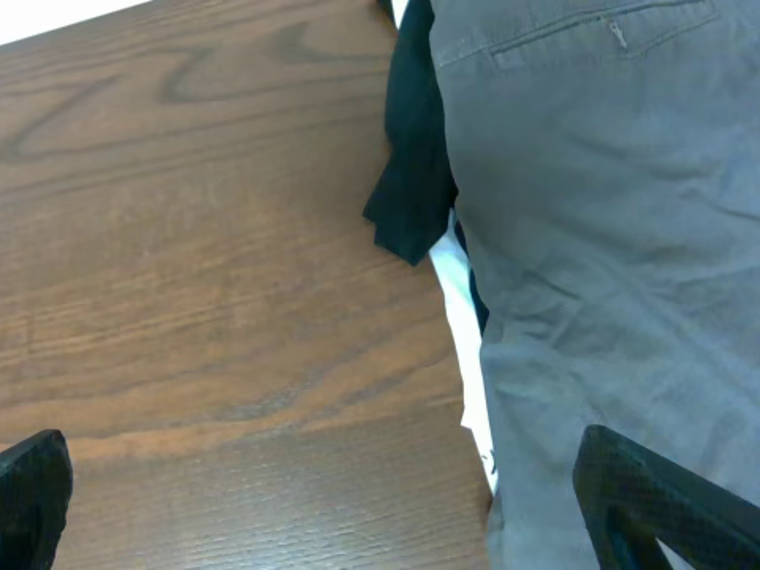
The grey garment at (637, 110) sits 10.5 inches from the camera.
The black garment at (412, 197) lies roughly 9.4 inches from the fingertips.
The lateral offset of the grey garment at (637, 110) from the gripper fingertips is 6.5 inches to the right.
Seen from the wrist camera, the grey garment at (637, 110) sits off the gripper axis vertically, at 1.7 inches up.
